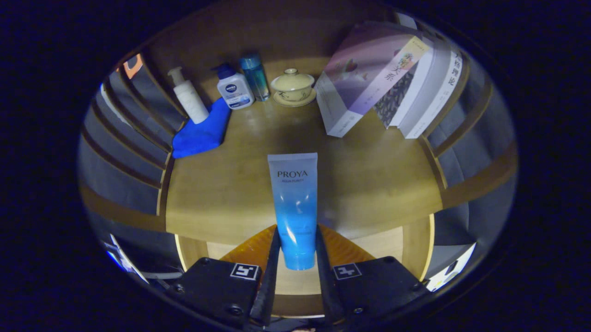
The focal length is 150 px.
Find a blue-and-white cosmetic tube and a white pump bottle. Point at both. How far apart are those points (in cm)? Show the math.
Blue-and-white cosmetic tube: at (294, 203), depth ~ 11.0 cm
White pump bottle: at (188, 97), depth ~ 21.5 cm
Offset across the image ~ 31.6 cm
Depth offset = 21.5 - 11.0 = 10.5 cm
Distance = sqrt(offset across the image**2 + depth offset**2) = sqrt(31.6**2 + 10.5**2) = 33.3 cm
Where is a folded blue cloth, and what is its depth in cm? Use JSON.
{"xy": [203, 131], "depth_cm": 25.3}
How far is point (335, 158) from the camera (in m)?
0.227
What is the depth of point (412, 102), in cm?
15.8
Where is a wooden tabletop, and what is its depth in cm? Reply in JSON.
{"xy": [378, 184], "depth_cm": 20.1}
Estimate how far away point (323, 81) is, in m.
0.239
